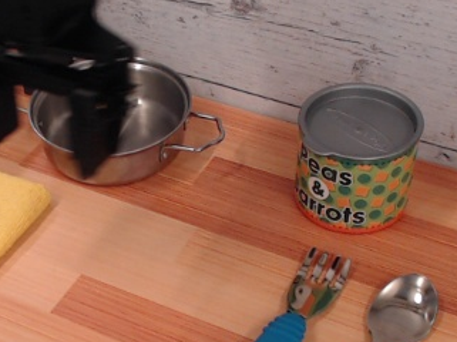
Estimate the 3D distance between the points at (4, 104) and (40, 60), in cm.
4.2
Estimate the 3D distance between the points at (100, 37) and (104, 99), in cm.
2.6
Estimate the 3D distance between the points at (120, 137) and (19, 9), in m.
0.078
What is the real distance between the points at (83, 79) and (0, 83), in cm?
6.3
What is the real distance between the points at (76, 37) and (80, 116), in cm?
3.3
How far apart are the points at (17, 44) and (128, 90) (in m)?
0.050
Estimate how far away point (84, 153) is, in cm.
39.1
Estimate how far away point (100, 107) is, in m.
0.372
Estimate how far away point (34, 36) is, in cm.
36.1
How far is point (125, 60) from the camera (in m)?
0.357
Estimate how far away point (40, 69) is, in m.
0.384
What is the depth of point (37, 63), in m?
0.388
